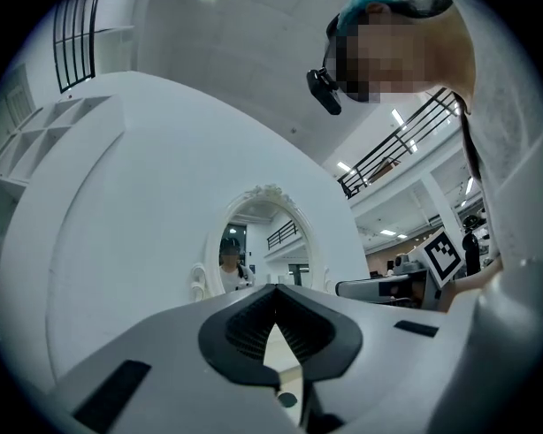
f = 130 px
Q: Depth to the point at [245, 204], please.
A: 61.4 cm
Q: Find the depth of the point at [202, 159].
A: 65.9 cm
Q: What's the 3D distance the point at [230, 139] to the point at [242, 140]?
A: 9.5 cm
Q: delta depth the point at [349, 147] vs the point at [230, 139]?
A: 305.1 cm
Q: The point at [320, 260] — depth?
A: 65.3 cm
Q: what depth is the point at [331, 164] at
A: 459.1 cm
Q: how about the point at [242, 140], is it farther than 54 cm from the camera
A: yes
